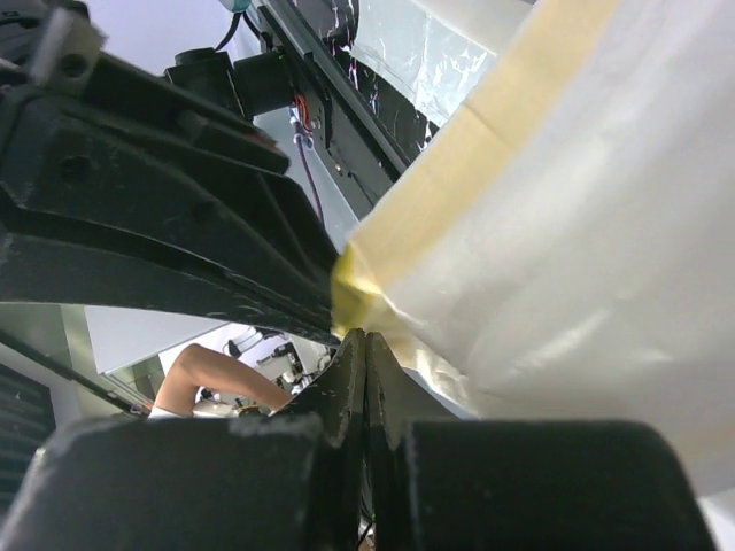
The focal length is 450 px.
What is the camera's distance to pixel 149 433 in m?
0.033

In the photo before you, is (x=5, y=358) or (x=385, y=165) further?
(x=5, y=358)

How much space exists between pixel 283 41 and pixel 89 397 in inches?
157.09

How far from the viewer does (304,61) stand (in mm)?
489

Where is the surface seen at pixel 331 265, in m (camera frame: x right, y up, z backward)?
(-0.016, 0.006, -0.172)

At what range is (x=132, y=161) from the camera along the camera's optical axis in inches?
4.32

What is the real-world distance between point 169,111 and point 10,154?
0.184 feet

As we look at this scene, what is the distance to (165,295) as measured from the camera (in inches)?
5.31

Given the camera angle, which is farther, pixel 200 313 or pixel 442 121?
pixel 442 121

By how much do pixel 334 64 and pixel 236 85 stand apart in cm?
14.1

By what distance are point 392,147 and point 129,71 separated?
0.276 m

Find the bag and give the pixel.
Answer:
(598, 230)

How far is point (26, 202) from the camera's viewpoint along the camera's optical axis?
101mm

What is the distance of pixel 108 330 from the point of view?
198.9 cm

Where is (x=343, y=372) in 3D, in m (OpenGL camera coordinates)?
(-0.006, -0.021, -0.102)

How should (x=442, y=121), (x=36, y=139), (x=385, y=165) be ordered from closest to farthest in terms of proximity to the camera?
(x=36, y=139) < (x=442, y=121) < (x=385, y=165)

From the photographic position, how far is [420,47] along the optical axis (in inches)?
11.32

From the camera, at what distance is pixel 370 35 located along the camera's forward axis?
341 mm
